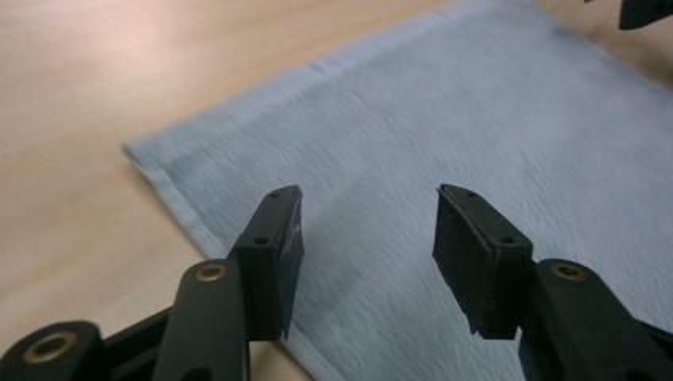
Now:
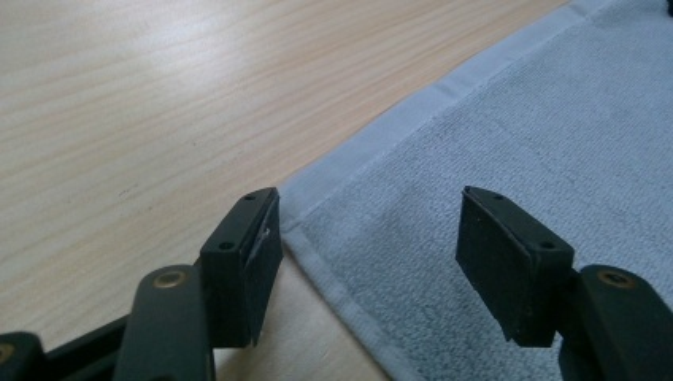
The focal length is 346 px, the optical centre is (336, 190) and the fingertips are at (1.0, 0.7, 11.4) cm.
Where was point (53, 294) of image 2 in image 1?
out of view
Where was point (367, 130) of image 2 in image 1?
[240, 96]
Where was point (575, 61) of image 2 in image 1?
[433, 51]
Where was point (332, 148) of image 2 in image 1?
[206, 109]
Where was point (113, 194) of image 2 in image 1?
out of view
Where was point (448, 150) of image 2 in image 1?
[309, 114]
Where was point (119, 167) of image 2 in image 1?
out of view
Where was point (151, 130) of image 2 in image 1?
[42, 83]
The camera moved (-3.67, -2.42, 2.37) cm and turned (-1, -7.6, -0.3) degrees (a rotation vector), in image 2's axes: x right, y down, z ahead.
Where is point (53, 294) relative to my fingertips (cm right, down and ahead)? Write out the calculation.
Same point in image 1: out of view, so can't triangulate
Depth by eye ≈ 10.5 cm
Right of the camera = (x - centre x) · depth / focal length = (53 - 336) · 10.5 / 346 = -8.6 cm
Down from the camera = (y - centre y) · depth / focal length = (294 - 190) · 10.5 / 346 = 3.2 cm
Offset = (right, down, depth) - fingertips = (-8.6, 3.2, 10.5) - (1.0, 0.7, 11.4) = (-9.6, 2.5, -0.9) cm
Between the fingers? no
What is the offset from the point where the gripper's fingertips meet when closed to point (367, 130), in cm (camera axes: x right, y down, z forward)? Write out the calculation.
Same point in image 1: (240, 96)
Lens distortion: small
Corrected for the turn = (240, 96) rotated by (1, 7.6, 0.3) degrees = (288, 92)
Disparity in x = 288 - 367 = -79 px
Pixels from centre = 288 - 336 = -48 px
Depth = (focal length · move right - pixels from centre · move ahead) / disparity = (346 · (-3.67) - (-48) · 2.37) / (-79) = (-1269.82 - (-113.76)) / (-79) = -1156.06 / (-79) = 14.6 cm
Right of the camera = (x - centre x) · depth / focal length = (367 - 336) · 14.6 / 346 = 1.3 cm
Down from the camera = (y - centre y) · depth / focal length = (130 - 190) · 14.6 / 346 = -2.5 cm
Offset = (right, down, depth) - fingertips = (1.3, -2.5, 14.6) - (1.0, 0.7, 11.4) = (0.3, -3.2, 3.2) cm
Between the fingers? no
